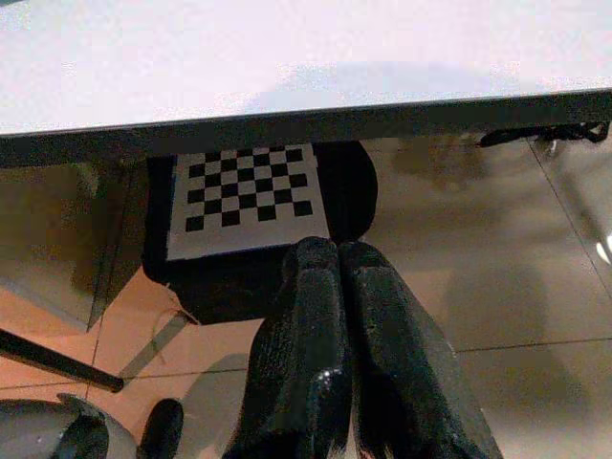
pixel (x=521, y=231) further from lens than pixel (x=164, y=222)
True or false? true
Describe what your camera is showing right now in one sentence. Two dark gripper fingers point past the edge of a white tabletop, toward a black-and-white checkered board lying on a dark object near the floor.
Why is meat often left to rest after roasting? So it keeps more of its juices
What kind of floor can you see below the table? It is a tiled floor with dark lines between the tiles.
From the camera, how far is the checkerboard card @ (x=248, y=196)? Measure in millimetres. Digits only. 677
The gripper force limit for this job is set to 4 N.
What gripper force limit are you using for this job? The gripper force limit is 4 N.
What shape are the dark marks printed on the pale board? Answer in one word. Square
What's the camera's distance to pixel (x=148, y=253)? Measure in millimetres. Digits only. 628
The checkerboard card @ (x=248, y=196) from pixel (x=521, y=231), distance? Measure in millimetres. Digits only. 640
